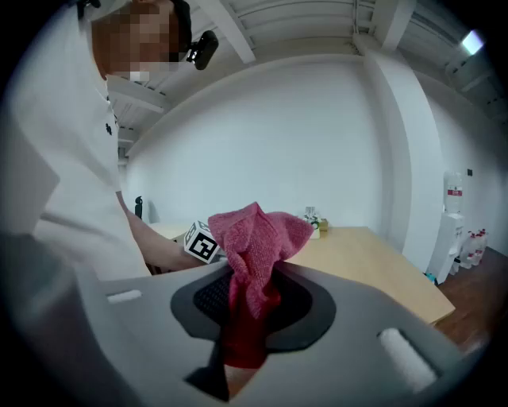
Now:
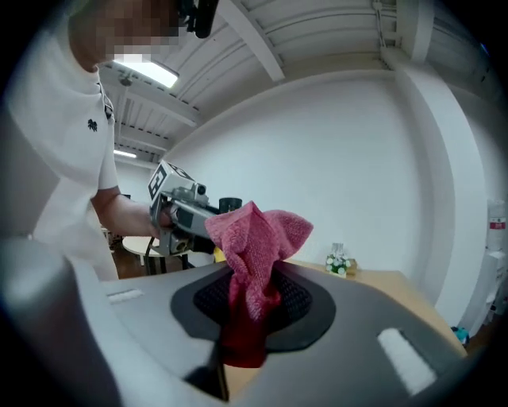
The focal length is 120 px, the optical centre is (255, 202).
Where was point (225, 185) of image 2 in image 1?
[203, 169]
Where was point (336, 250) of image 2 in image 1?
[309, 212]
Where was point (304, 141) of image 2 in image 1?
[275, 122]
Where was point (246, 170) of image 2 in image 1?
[222, 152]
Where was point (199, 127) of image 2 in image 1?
[167, 113]
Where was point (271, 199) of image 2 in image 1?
[250, 176]
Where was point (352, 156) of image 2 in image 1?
[318, 134]
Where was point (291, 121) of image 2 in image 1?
[262, 102]
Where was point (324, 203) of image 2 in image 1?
[296, 174]
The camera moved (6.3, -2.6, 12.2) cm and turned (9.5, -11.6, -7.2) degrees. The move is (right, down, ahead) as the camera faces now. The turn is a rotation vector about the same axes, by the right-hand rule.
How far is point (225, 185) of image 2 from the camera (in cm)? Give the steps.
Same point in image 1: (203, 169)
Lens distortion: small
Without the rotation = (203, 169) rotated by (-9.5, 11.6, 7.2) degrees = (234, 187)
Parallax in x = 234 - 225 = 9 px, too small to triangulate
Depth ≈ 147.5 cm
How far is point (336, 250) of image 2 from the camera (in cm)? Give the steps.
Same point in image 1: (309, 212)
Lens distortion: too large to triangulate
Depth ≈ 74.6 cm
